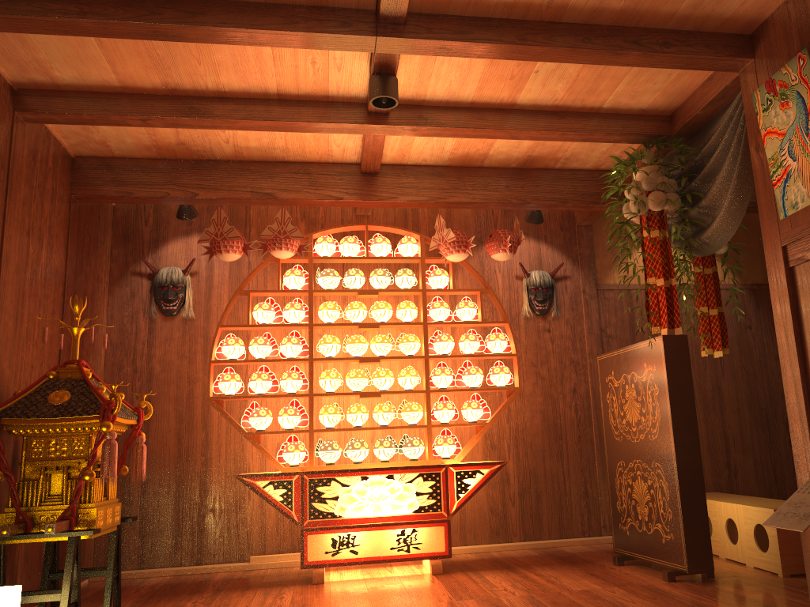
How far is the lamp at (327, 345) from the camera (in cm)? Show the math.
Endpoints: (316, 346), (341, 347)
Actual span ≈ 16.1 cm
Span in the image = √((341 - 316)² + (347 - 346)²) = 25 px
Focal length ≈ 700 px
Distance = focal length × actual span / span in the image = 700 × 16.1 / 25 = 450.8 cm
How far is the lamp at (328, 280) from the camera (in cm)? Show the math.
Endpoints: (315, 278), (341, 278)
Actual span ≈ 16.7 cm
Span in the image = 341 - 315 = 26 px
Distance = focal length × actual span / span in the image = 700 × 16.7 / 26 = 449.6 cm
